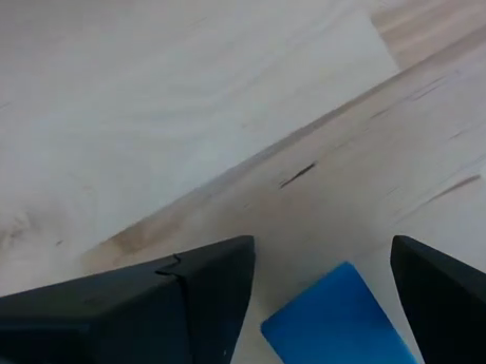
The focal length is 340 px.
Along the viewing direction, how far away is the small blue block seen at [340, 323]? roughly 0.100 metres
How far to the side of the end effector does the small blue block seen at [340, 323] lie? 0.005 metres to the right
In the image, to point at the small blue block seen at [340, 323], up or down for the end effector? down
